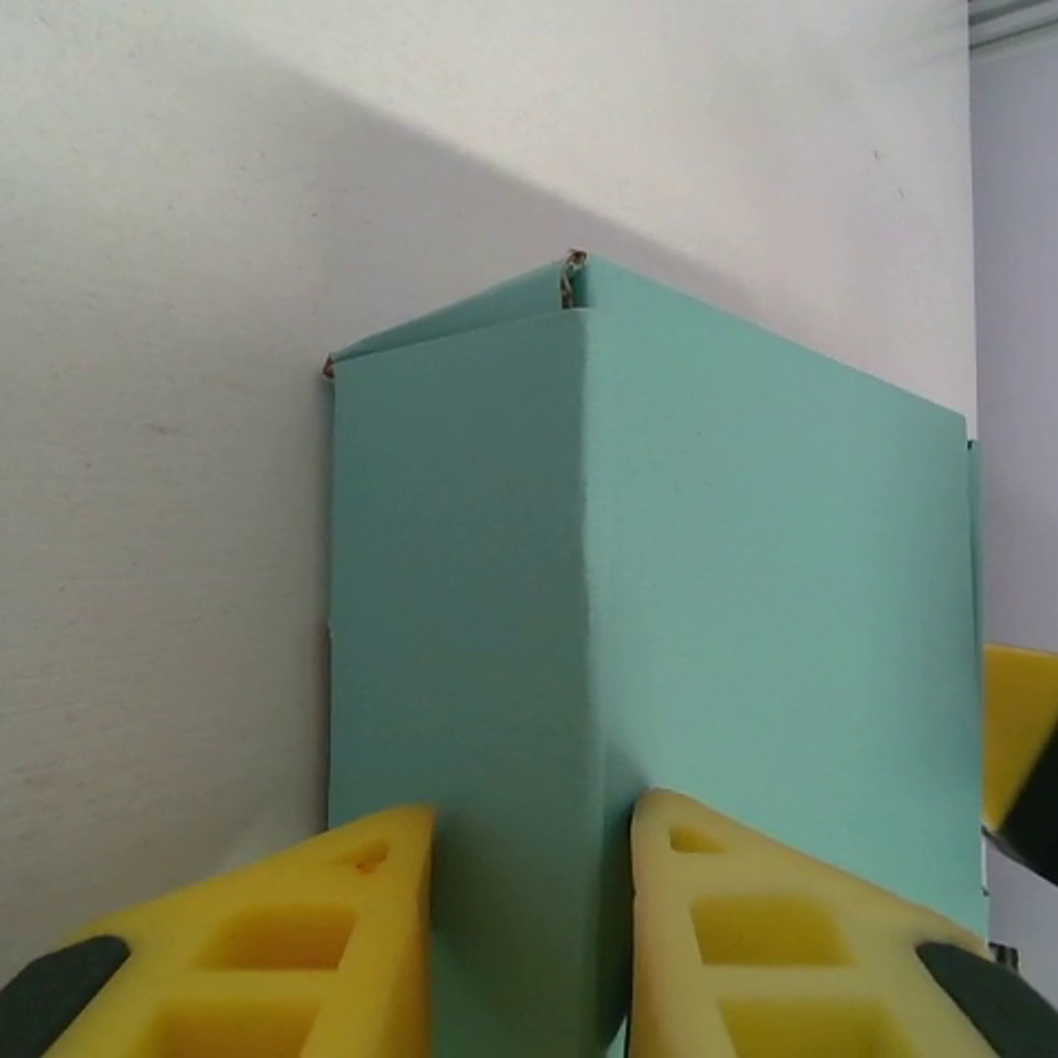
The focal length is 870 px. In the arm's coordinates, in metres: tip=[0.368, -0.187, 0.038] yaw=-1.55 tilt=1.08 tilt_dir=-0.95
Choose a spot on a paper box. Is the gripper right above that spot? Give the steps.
Paper box: pixel (697, 618)
Going straight down, the gripper lands at: (335, 810)
Gap right in the image ~ 0.017 m
Gap up in the image ~ 0.025 m
Image right, in the arm's axes = (cos(yaw), sin(yaw)) = (cos(-1.55), sin(-1.55)) = (0.021, -1.000)
Image up, in the arm's axes = (-sin(yaw), cos(yaw)) = (1.000, 0.021)
Move = gap right * image right + gap up * image up = 0.017 * (0.021, -1.000) + 0.025 * (1.000, 0.021) = (0.025, -0.016) m
New position = tip + move = (0.368, -0.187) + (0.025, -0.016) = (0.393, -0.203) m
Length of the move = sqrt(0.025**2 + (-0.016)**2) = 0.030 m
Lined up (within 0.02 m)? 0.030 >= 0.02, so no
